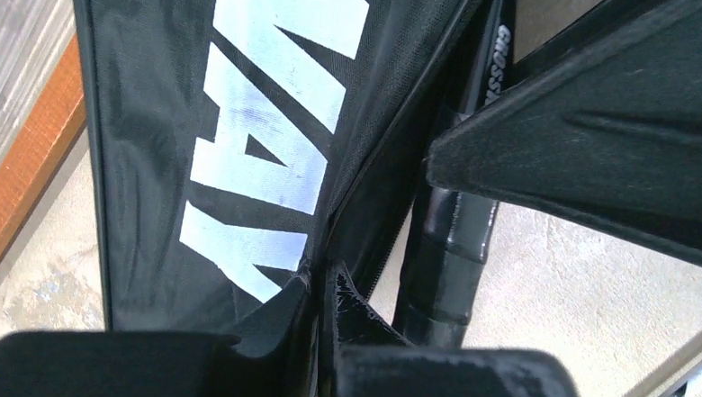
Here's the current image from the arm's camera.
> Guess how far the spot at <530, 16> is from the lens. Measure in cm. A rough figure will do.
Approx. 16 centimeters.
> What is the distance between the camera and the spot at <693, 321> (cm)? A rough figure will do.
Approx. 17 centimeters.
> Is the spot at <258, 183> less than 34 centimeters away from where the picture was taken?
Yes.
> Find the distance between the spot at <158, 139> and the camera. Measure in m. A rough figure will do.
Approx. 0.18 meters.
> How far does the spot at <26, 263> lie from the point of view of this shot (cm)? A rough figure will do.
Approx. 24 centimeters.
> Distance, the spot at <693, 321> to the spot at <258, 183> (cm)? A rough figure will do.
Approx. 21 centimeters.
